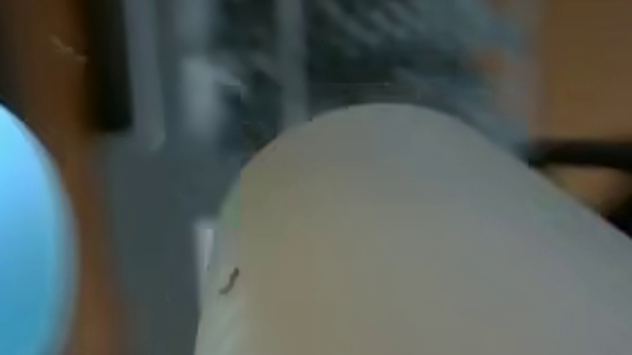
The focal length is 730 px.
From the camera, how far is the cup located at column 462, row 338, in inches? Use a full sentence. From the viewpoint of this photo, the cup located at column 462, row 338 is 3 in away.
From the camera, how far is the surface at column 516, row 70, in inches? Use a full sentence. From the viewpoint of this photo, the surface at column 516, row 70 is 32 in away.
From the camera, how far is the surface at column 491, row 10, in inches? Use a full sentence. From the viewpoint of this photo, the surface at column 491, row 10 is 30 in away.
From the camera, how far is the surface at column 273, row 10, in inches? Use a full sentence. From the viewpoint of this photo, the surface at column 273, row 10 is 11 in away.
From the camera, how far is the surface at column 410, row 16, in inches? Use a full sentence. From the viewpoint of this photo, the surface at column 410, row 16 is 26 in away.
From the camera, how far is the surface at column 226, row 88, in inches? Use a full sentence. From the viewpoint of this photo, the surface at column 226, row 88 is 11 in away.
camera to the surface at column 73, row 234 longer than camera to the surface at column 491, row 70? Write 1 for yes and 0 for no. 0
